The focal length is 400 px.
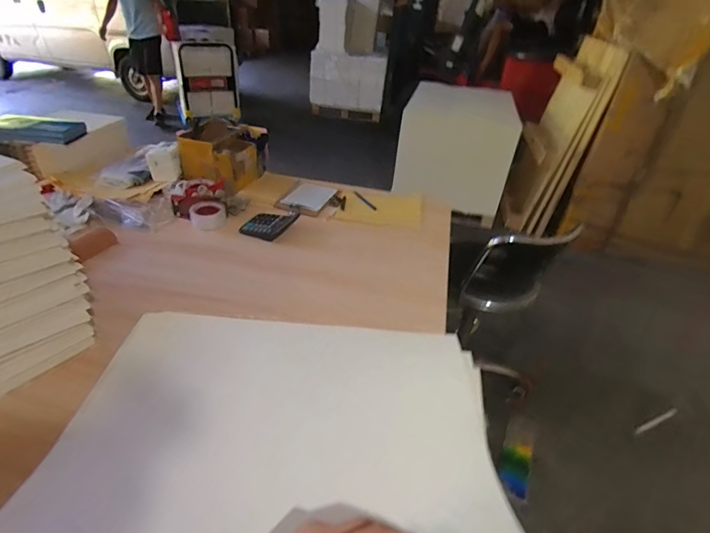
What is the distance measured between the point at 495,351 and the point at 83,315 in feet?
5.330

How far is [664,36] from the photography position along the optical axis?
74.33 inches

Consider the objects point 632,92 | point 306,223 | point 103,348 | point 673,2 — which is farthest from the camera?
point 632,92

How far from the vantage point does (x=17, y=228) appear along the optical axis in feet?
2.083

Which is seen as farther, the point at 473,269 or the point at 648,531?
the point at 648,531

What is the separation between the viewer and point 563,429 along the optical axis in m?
1.647

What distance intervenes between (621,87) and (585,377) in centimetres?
154.4

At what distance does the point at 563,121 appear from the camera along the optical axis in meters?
2.477

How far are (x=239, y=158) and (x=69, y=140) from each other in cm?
55.7

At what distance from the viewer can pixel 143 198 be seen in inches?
46.49

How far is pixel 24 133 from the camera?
1.194 metres

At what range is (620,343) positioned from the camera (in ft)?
6.391

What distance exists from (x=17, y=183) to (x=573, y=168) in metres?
2.686

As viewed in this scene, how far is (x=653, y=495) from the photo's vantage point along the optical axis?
1.434 meters

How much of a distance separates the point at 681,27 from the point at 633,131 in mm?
512

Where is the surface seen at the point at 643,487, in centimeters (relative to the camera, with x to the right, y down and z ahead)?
(102.7, 78.4, 146.1)

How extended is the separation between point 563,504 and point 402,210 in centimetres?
117.8

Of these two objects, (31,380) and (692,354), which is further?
(692,354)

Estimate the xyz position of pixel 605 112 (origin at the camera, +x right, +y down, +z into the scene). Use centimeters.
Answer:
(140.8, -86.7, 224.7)

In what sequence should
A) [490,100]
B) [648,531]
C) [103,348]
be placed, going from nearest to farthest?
[103,348], [648,531], [490,100]

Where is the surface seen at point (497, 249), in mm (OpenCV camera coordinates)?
(386, -47, 1089)

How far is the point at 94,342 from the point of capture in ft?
2.400
